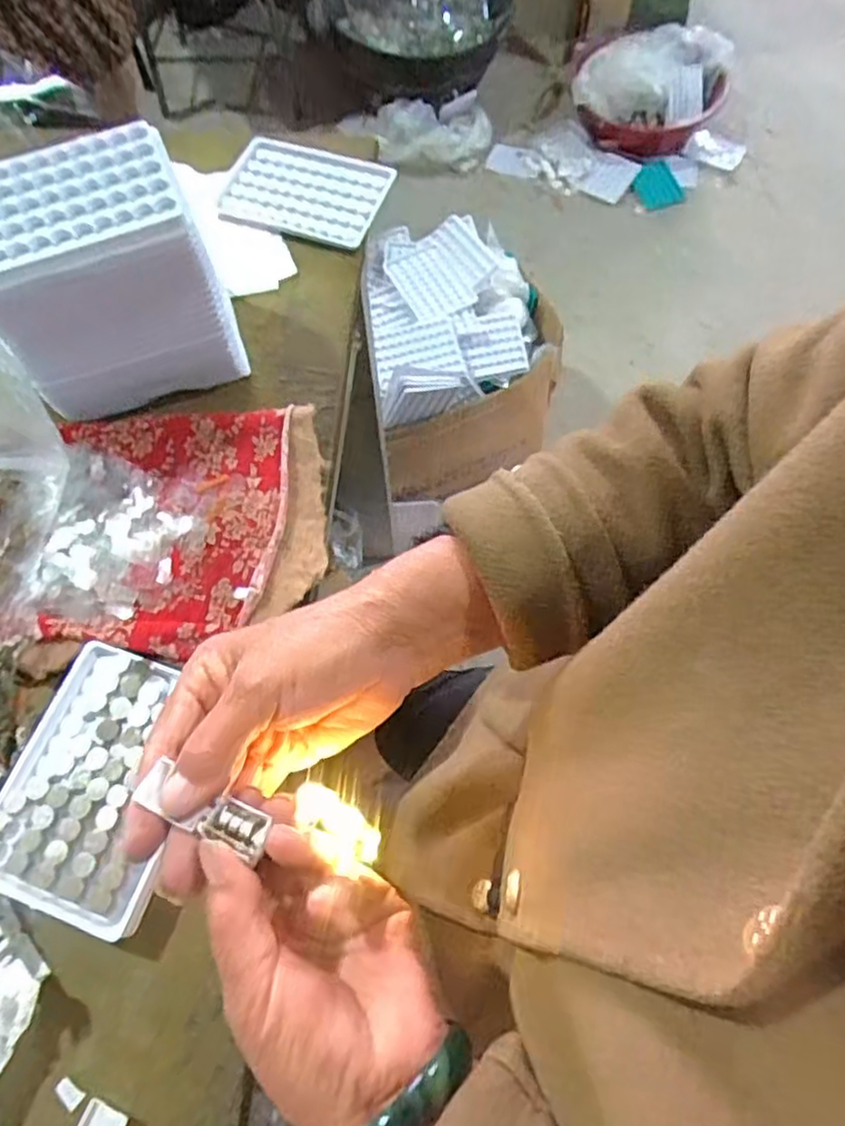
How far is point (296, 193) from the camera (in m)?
0.537
